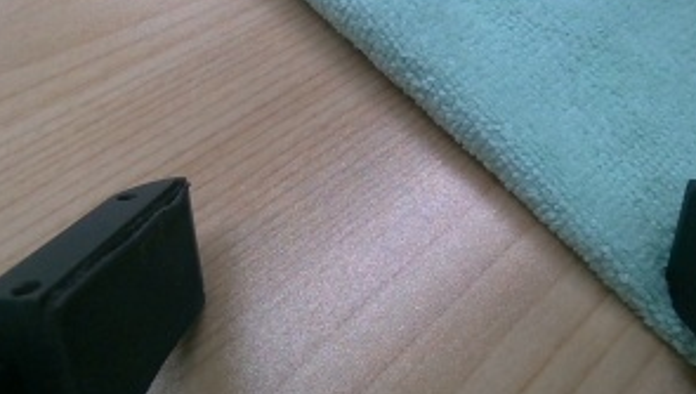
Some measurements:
How much distance separates the camera from the towel seen at (633,69)?
10.2 centimeters
please estimate depth for the point at (173,251)
8.2 centimeters
is the point at (5,305) behind the point at (480,218) depth-wise
(Y/N)
N
Would you say the point at (454,359) or the point at (215,74) is farther from the camera?
The point at (215,74)
Give the 3D distance separating the towel seen at (633,69) and the point at (215,74).
9.2 centimeters
